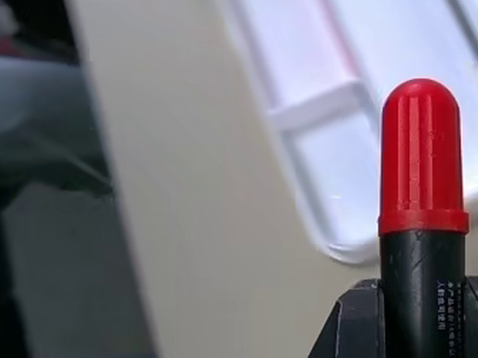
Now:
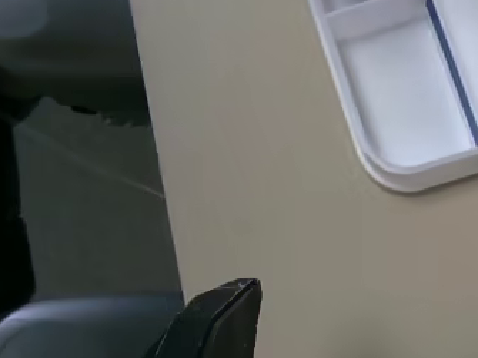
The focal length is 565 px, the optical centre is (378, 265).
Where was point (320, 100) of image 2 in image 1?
[274, 186]
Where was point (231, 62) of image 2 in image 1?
[193, 158]
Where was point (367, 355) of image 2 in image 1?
out of view
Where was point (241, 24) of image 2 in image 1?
[199, 123]
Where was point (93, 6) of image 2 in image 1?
[70, 93]
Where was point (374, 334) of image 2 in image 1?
out of view
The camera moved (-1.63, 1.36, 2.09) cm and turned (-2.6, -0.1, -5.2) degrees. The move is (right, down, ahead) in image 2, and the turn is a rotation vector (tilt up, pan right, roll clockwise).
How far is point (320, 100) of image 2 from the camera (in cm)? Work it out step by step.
In image 1: (274, 186)
Lens distortion: small
Corrected for the turn = (274, 186) rotated by (2.6, 0.1, 5.2) degrees = (283, 151)
Disparity in y = 151 − 100 = 51 px
Pixels from centre = 151 − 265 = -114 px
Depth = (focal length × move down − pixels from centre × move ahead) / disparity = (565 × 1.36 − (-114) × 2.09) / 51 = (768.4 − (-238.26)) / 51 = 1006.66 / 51 = 19.7 cm
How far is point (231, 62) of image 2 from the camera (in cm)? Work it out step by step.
In image 1: (193, 158)
Lens distortion: small
Corrected for the turn = (193, 158) rotated by (2.6, 0.1, 5.2) degrees = (204, 115)
Disparity in y = 115 − 62 = 53 px
Pixels from centre = 115 − 265 = -150 px
Depth = (focal length × move down − pixels from centre × move ahead) / disparity = (565 × 1.36 − (-150) × 2.09) / 53 = (768.4 − (-313.5)) / 53 = 1081.9 / 53 = 20.4 cm
